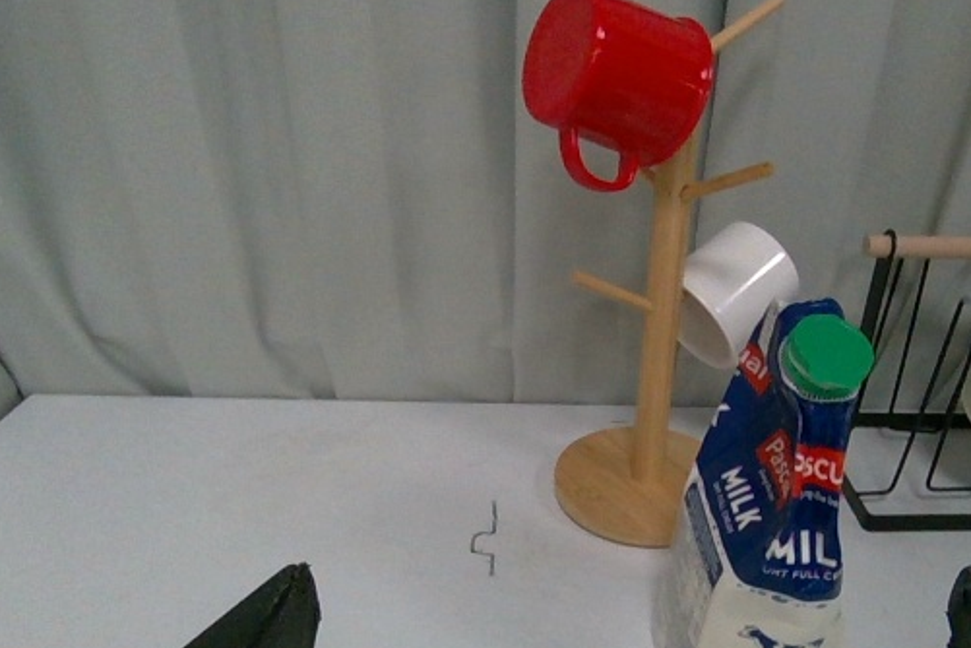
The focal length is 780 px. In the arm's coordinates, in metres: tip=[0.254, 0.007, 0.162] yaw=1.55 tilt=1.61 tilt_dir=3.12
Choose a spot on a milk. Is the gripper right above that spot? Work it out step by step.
Milk: at (762, 553)
Spot straight below the gripper: below the image
Error right in the image ≈ 0.083 m
Error up in the image ≈ 0.168 m
Image right, in the arm's axes = (cos(yaw), sin(yaw)) = (cos(1.55), sin(1.55)) = (0.021, 1.000)
Image up, in the arm's axes = (-sin(yaw), cos(yaw)) = (-1.000, 0.021)
Move = error right * image right + error up * image up = 0.083 * (0.021, 1.000) + 0.168 * (-1.000, 0.021) = (-0.166, 0.087) m
New position = tip + move = (0.254, 0.007) + (-0.166, 0.087) = (0.088, 0.094) m
Distance to move = sqrt((-0.166)^2 + 0.087^2) = 0.187 m
Lined up (within 0.02 m)? 0.187 >= 0.02, so no
